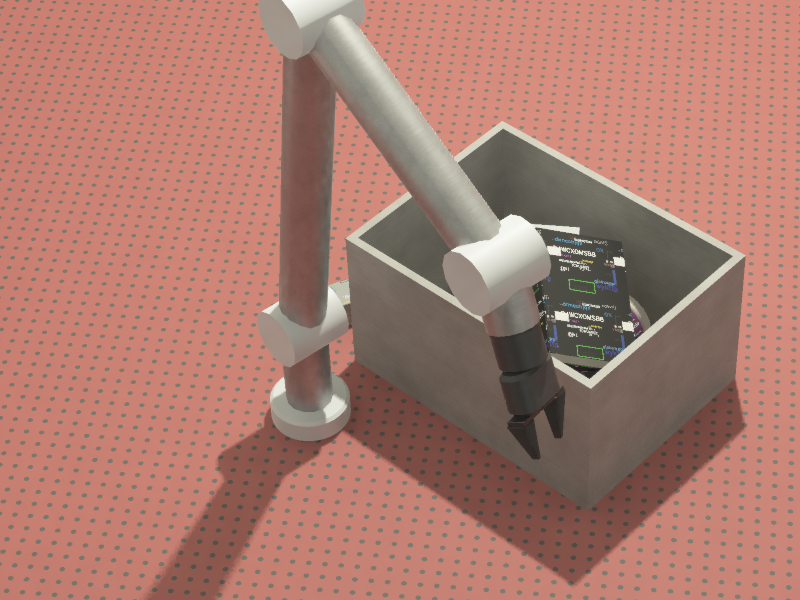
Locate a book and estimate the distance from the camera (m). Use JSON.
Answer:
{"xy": [584, 300], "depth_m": 2.968}

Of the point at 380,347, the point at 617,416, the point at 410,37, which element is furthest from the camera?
the point at 410,37

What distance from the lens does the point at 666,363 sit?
291.7cm

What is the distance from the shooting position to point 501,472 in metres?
2.997

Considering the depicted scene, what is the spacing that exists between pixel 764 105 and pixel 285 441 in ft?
3.070

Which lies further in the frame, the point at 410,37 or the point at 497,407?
the point at 410,37

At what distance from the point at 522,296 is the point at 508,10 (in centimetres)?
123.7

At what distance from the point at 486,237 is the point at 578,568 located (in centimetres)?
55.6

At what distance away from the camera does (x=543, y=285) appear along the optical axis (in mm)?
2953

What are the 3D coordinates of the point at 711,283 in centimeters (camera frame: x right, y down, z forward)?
(38.1, -2.0, 291.0)

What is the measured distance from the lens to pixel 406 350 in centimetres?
304.1

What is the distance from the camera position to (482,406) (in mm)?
2985

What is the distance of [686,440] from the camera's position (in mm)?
3023

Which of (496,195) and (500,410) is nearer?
(500,410)

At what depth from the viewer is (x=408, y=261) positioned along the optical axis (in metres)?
3.113

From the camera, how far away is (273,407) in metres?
3.048

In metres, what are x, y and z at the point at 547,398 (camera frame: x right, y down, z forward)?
(0.160, 0.107, 2.572)

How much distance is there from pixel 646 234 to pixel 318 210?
496 mm
